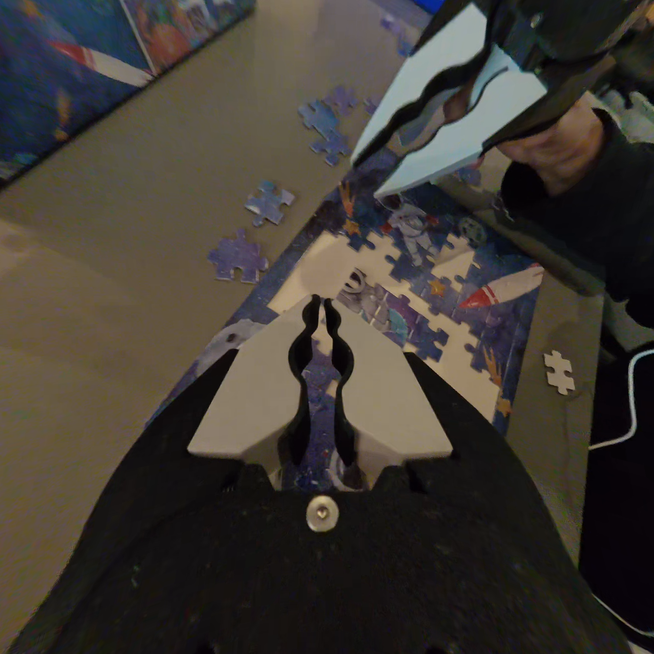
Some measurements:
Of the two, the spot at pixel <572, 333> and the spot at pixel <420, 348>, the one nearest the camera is the spot at pixel <420, 348>.
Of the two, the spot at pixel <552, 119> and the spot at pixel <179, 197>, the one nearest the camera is the spot at pixel <552, 119>.
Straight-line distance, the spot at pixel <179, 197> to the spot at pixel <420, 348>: 8.0 inches.
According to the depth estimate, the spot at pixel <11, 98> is 5.7 inches from the camera.
